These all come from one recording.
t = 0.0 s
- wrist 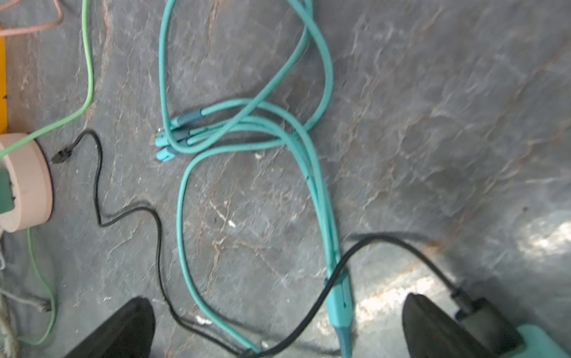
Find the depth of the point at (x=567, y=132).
3.8 inches
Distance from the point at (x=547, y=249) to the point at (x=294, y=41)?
5.2 inches
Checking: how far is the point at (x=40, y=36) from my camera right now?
9.4 inches
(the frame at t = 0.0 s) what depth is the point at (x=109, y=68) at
7.9 inches
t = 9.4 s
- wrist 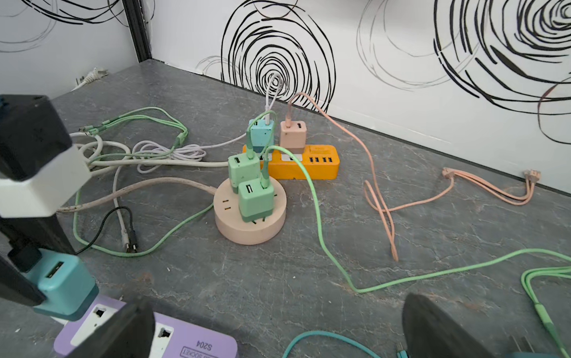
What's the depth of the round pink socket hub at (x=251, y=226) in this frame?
13.3 inches
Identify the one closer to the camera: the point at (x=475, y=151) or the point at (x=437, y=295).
the point at (x=437, y=295)
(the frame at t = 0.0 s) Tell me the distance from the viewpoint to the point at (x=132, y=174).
8.5 inches
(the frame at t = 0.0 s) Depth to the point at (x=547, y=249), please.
4.2 inches
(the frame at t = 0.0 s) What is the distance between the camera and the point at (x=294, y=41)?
5.2 inches
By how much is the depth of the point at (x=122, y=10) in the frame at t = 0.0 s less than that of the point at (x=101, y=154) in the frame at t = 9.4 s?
10.5 inches
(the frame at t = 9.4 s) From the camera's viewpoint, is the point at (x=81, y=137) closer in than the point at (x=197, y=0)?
yes
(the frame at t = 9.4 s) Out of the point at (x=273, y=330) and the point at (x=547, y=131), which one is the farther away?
the point at (x=547, y=131)
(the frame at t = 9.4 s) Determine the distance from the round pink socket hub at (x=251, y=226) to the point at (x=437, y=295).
9.1 inches
